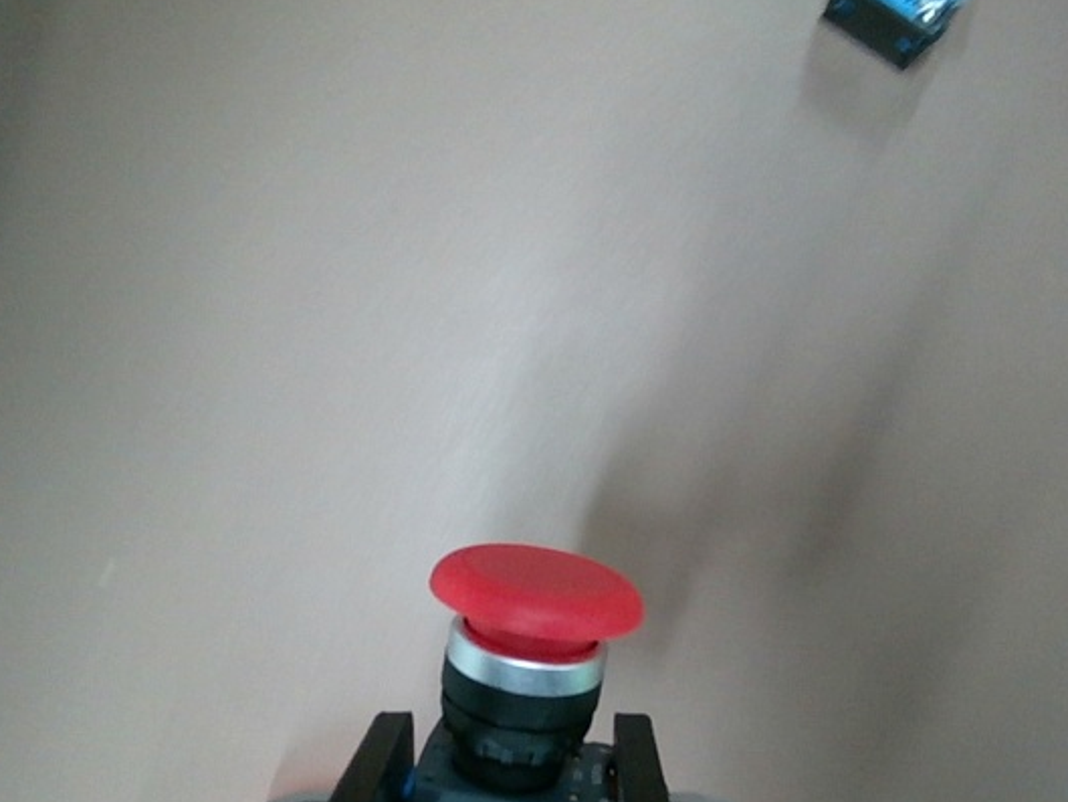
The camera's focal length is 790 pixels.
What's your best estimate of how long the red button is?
1.5 in

